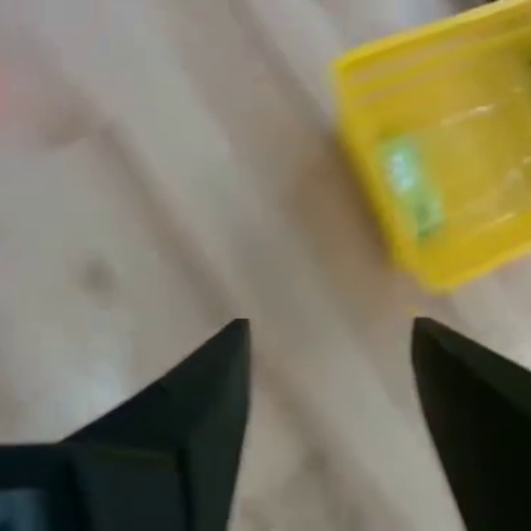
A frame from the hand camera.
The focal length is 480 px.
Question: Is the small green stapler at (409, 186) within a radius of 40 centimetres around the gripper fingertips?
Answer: Yes

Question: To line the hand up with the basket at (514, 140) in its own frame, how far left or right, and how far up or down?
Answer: 11.2 centimetres to the right / 2.7 centimetres up

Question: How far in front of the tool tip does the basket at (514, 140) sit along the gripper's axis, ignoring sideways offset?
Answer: Roughly 18.5 centimetres

